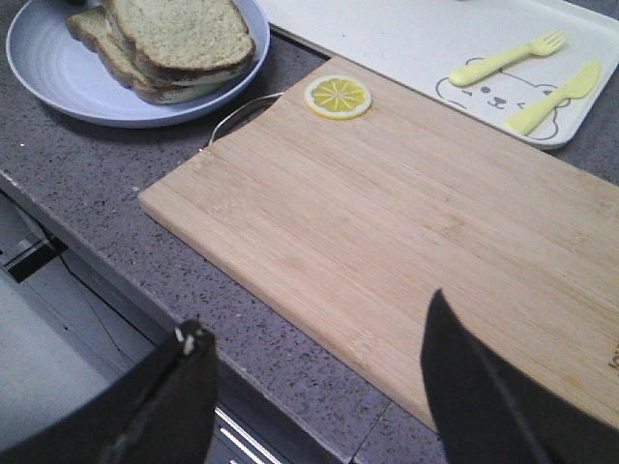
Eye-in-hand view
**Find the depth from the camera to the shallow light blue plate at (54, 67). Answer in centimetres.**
45 centimetres

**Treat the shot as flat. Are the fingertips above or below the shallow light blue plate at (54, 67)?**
Below

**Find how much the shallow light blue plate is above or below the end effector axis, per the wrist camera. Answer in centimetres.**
Up 5 centimetres

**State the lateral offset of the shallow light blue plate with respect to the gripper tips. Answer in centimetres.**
Left 24 centimetres

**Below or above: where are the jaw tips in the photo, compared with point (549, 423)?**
Above

